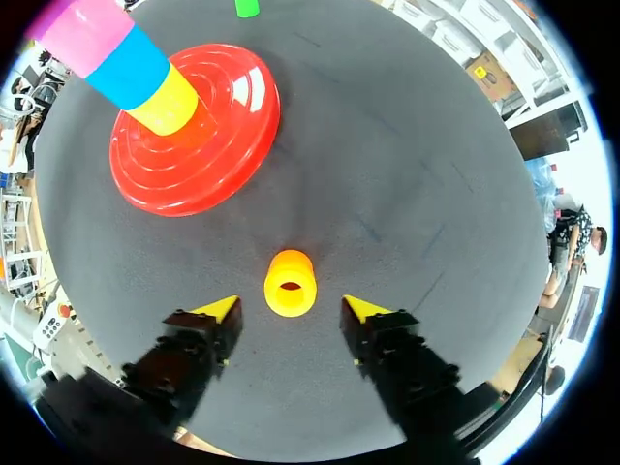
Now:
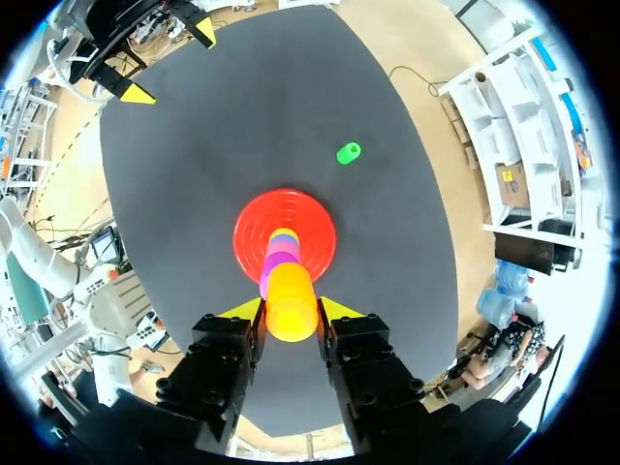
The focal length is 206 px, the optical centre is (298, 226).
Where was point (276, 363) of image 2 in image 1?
[272, 394]
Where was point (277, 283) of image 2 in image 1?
moved
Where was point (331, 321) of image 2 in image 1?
on the gripper
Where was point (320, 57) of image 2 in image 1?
out of view
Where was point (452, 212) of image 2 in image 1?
hidden
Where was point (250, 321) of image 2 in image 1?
on the gripper
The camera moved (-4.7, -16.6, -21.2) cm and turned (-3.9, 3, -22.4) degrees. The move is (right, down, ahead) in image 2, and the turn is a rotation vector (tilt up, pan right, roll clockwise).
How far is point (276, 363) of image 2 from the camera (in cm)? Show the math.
In image 1: (272, 394)
Lens distortion: too large to triangulate
Depth: about 37.3 cm
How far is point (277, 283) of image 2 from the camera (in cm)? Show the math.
In image 1: it moved, so can't triangulate
Depth: about 11.5 cm
